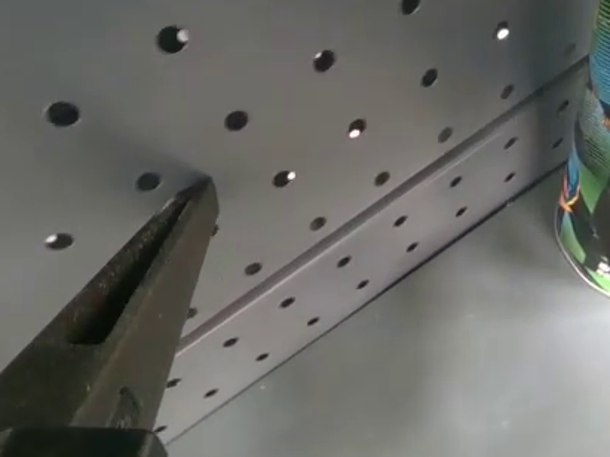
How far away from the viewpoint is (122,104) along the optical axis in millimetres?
100

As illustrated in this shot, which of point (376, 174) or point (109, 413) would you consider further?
point (376, 174)

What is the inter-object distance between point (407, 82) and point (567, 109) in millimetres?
81

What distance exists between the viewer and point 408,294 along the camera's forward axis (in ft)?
0.65

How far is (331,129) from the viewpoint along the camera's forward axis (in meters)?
0.13

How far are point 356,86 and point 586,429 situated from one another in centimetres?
13.8

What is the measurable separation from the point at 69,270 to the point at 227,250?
40 mm

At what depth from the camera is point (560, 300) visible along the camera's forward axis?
6.91 inches

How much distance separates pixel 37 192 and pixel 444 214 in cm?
13.1

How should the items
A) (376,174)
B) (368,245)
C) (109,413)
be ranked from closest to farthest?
(109,413) → (376,174) → (368,245)

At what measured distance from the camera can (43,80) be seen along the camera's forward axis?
0.09m

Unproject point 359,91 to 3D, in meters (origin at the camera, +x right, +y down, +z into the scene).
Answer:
(0.014, -0.035, 0.122)

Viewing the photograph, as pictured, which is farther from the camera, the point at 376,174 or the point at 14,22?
the point at 376,174

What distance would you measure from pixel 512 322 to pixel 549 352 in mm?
17

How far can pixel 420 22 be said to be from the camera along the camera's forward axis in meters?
0.11

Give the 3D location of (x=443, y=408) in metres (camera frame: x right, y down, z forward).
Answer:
(0.052, 0.067, 0.175)

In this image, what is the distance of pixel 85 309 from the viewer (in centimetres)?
8.9

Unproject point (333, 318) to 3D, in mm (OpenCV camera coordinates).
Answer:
(12, 36, 198)

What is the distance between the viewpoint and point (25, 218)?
0.359 feet

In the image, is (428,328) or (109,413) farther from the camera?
(428,328)

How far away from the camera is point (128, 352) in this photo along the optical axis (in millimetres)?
85

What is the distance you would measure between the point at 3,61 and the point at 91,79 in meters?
0.01

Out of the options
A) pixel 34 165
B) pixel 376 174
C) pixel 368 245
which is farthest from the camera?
pixel 368 245
